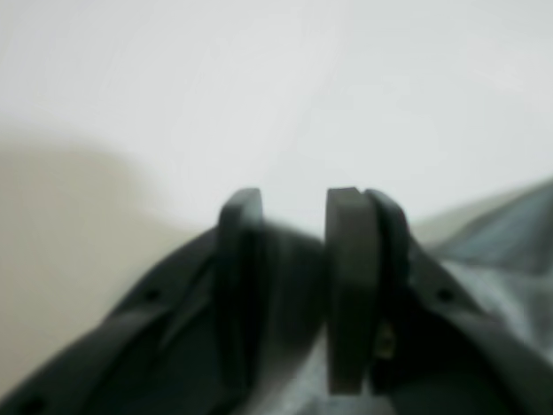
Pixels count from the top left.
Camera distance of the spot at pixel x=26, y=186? 0.179 metres
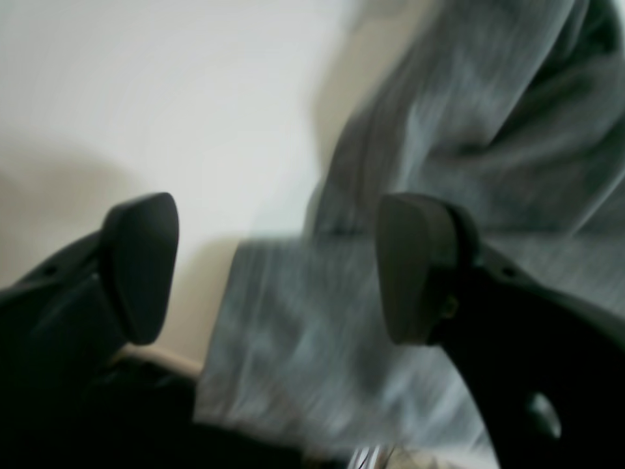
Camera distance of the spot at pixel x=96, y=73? 0.214 metres
